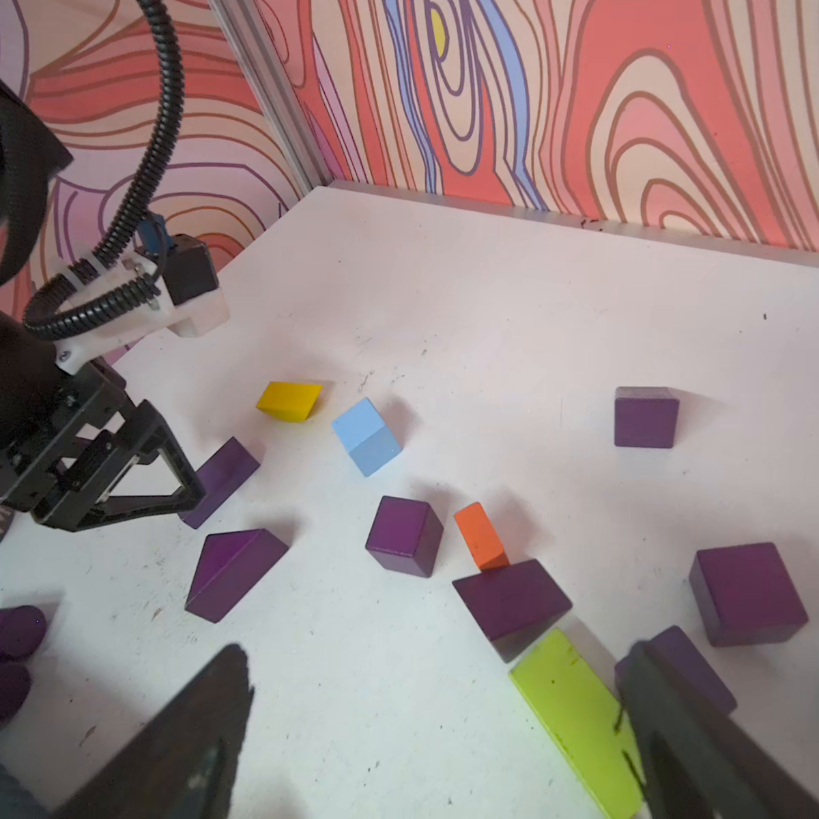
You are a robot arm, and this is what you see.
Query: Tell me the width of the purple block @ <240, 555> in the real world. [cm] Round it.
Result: 4 cm
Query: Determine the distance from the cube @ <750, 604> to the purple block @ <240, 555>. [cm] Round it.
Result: 26 cm
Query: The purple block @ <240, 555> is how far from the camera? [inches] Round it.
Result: 11 in
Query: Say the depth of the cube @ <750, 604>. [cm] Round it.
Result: 18 cm
